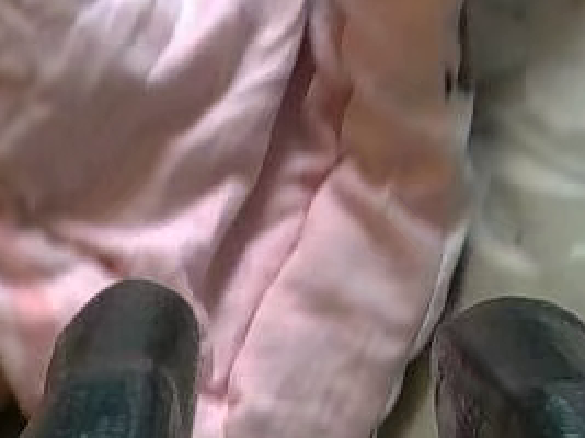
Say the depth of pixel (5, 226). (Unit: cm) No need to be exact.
26
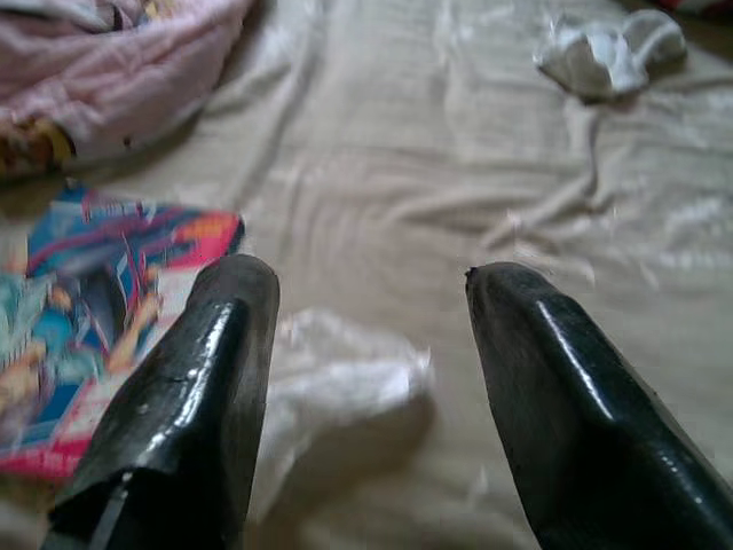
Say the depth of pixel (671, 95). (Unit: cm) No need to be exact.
56
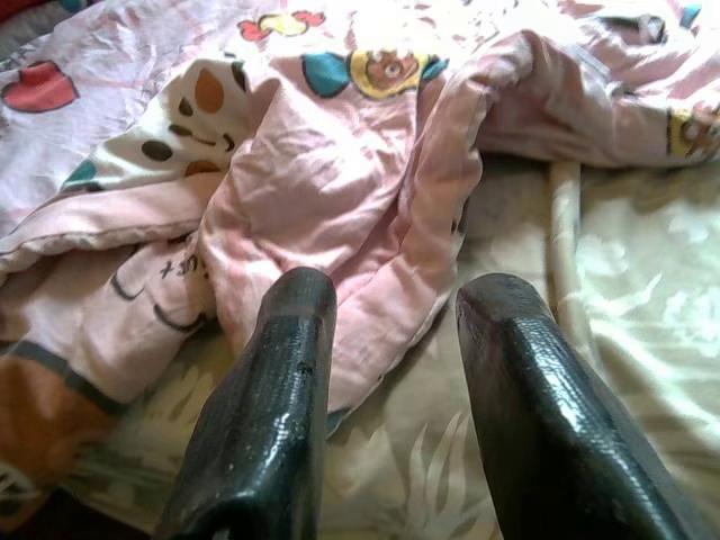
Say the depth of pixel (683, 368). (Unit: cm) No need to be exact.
28
